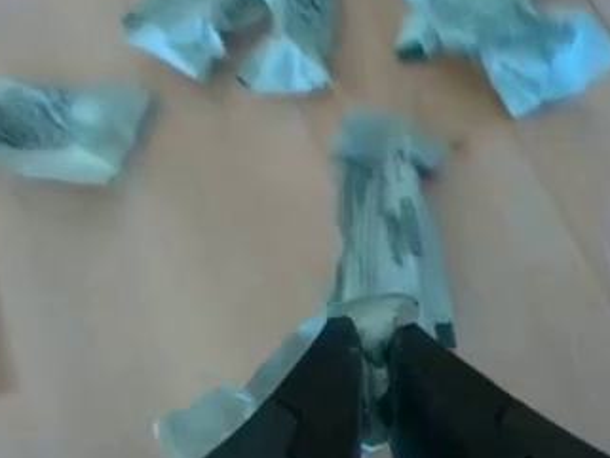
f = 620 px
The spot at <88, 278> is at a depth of 151 millimetres.
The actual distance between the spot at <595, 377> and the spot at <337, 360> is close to 67 millimetres.
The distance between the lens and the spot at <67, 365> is 143 millimetres.
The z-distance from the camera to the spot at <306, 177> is 150 millimetres.
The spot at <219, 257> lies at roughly 147 millimetres from the camera.
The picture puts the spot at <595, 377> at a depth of 123 millimetres.
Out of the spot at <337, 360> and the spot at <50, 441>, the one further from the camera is the spot at <50, 441>.
